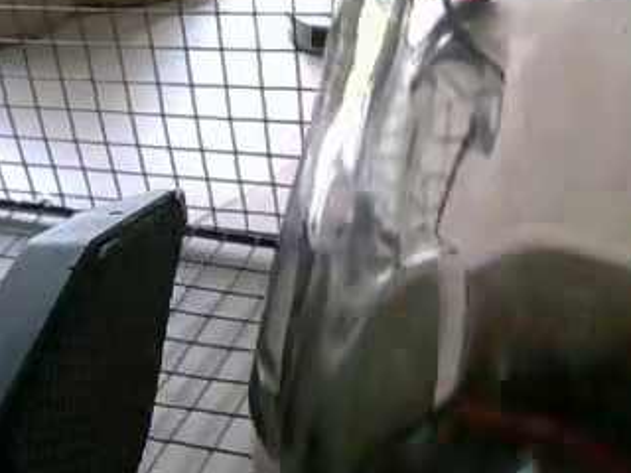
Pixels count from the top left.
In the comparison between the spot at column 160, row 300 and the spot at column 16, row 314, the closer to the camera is the spot at column 16, row 314.
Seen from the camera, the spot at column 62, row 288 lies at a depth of 7.1cm.
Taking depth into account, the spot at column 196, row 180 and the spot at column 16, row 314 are 25.3cm apart.
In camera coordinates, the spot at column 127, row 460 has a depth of 7.8cm.
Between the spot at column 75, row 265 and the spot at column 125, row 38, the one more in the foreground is the spot at column 75, row 265.
